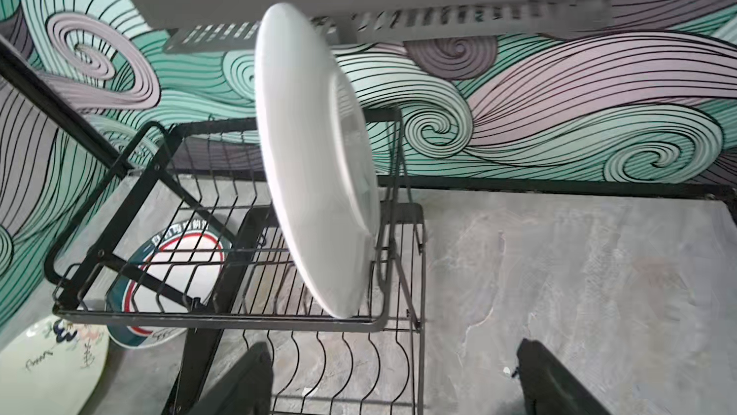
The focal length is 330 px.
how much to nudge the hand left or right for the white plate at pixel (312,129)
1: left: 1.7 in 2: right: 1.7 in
1: left: 1.7 in
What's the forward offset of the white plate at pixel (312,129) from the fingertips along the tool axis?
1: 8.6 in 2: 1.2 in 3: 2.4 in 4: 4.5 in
4: 4.5 in
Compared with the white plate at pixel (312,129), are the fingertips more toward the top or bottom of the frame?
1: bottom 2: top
1: bottom
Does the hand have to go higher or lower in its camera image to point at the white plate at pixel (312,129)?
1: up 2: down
1: up
